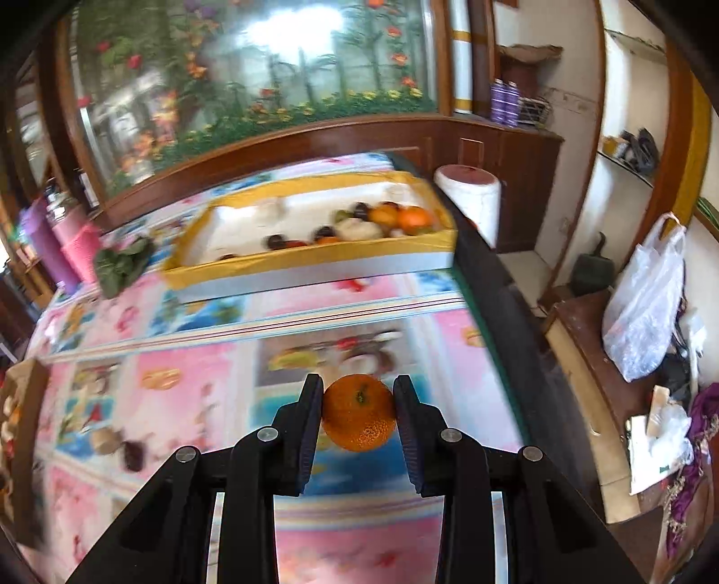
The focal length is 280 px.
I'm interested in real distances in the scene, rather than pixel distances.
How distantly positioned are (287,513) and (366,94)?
1343mm

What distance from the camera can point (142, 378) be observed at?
0.664 feet

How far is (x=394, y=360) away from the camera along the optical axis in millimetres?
198

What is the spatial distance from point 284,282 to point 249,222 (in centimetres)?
16.8

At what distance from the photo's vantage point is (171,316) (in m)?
0.254

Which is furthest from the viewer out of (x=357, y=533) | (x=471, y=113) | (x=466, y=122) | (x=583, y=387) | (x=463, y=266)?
(x=471, y=113)

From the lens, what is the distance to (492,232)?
3.416ft

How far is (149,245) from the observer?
371 mm

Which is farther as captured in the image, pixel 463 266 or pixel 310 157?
pixel 310 157

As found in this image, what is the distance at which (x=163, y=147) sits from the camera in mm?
897

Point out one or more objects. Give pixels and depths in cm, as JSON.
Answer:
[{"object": "round orange tangerine", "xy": [359, 413], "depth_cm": 10.9}]

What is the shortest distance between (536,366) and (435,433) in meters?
0.146

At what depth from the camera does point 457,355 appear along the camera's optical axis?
194mm

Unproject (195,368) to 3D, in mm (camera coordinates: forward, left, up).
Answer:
(208, 139, -51)

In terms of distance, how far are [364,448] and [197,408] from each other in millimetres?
148

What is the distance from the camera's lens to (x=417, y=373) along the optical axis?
0.188m

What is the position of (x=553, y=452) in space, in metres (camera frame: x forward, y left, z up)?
(0.126, -0.128, -0.092)
